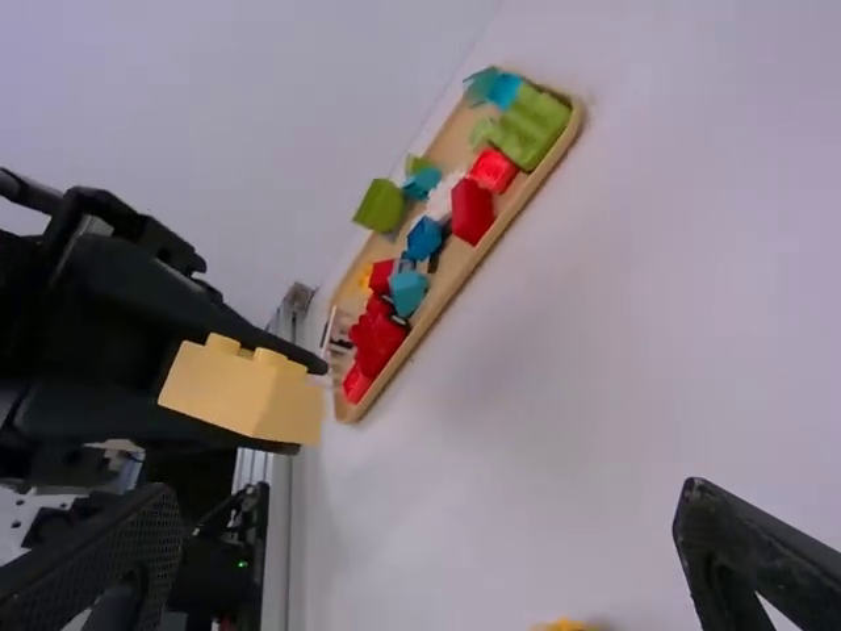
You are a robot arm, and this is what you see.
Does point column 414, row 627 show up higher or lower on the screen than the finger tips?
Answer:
Lower
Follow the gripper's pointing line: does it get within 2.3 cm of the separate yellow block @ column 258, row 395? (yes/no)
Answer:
No
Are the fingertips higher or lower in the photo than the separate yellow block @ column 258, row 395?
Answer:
Lower
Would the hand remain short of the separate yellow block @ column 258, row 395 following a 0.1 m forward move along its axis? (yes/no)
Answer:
No
